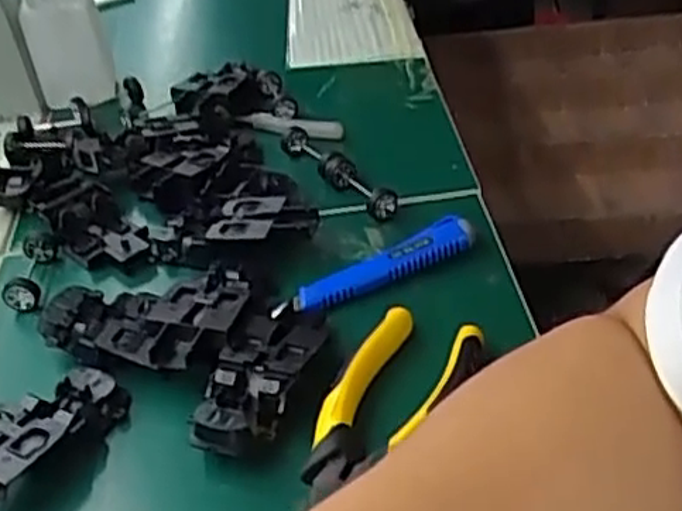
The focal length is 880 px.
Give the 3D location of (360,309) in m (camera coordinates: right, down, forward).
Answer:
(0.011, 0.029, 0.470)

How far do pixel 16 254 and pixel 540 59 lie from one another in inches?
31.77

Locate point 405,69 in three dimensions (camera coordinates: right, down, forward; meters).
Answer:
(0.051, -0.144, 0.685)

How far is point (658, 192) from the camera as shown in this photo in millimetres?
953

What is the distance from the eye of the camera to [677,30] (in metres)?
1.116

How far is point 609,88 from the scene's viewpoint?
109.1 cm

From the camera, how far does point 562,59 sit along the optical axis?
1158mm

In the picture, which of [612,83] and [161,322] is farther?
[612,83]

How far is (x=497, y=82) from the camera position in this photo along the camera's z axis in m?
1.109

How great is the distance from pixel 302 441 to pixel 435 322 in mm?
103

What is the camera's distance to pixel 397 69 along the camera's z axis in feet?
2.254

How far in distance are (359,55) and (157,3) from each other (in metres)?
0.243

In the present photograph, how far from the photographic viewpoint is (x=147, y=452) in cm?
41.7

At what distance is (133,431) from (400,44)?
1.351 ft

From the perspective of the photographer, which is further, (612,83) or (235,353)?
(612,83)

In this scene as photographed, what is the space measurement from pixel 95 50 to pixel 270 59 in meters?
0.644

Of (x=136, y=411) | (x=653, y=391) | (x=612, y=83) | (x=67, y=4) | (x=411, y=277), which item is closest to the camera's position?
(x=653, y=391)

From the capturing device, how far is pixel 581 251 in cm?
86.4

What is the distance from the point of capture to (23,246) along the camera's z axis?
0.529m

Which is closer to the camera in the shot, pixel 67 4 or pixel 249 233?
pixel 249 233

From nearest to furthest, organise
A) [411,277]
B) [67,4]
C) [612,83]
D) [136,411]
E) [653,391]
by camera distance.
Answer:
[653,391] → [136,411] → [411,277] → [67,4] → [612,83]

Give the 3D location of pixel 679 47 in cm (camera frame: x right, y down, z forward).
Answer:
(44.3, -27.2, 114.1)

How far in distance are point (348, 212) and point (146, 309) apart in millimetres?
150
